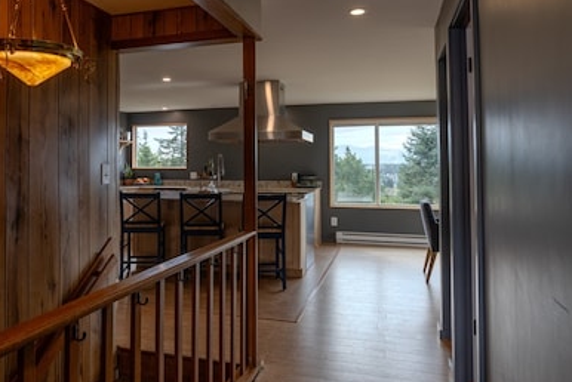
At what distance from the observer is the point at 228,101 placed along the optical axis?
280 inches

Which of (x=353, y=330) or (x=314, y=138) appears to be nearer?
(x=353, y=330)

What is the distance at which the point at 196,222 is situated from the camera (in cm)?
491

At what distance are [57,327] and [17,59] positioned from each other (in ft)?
3.66

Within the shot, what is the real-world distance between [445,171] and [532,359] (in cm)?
200

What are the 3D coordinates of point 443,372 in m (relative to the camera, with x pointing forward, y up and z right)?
(2.94, -1.08, 0.93)

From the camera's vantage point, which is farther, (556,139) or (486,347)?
(486,347)

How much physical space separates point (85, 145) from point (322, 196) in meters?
5.18

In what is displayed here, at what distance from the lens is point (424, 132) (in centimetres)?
713

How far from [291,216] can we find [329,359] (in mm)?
2236

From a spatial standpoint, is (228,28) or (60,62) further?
(228,28)

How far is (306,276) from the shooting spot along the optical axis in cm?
526

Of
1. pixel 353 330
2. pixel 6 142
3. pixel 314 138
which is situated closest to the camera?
pixel 6 142

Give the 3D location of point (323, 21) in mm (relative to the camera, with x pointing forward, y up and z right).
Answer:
(3101, 1212, 260)

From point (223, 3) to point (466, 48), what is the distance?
54.6 inches

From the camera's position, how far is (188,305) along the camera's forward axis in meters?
4.15

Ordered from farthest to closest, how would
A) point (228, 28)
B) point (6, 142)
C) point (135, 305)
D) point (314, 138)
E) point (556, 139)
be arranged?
point (314, 138) > point (228, 28) > point (6, 142) > point (135, 305) > point (556, 139)

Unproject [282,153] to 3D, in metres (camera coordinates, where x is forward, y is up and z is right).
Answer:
(7.56, 0.66, -0.09)

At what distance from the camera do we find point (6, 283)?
2066 millimetres

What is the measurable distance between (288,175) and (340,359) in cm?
474

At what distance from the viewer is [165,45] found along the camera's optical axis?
2771mm

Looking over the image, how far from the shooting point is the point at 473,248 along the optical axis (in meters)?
2.59

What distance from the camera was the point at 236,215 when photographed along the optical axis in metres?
5.04
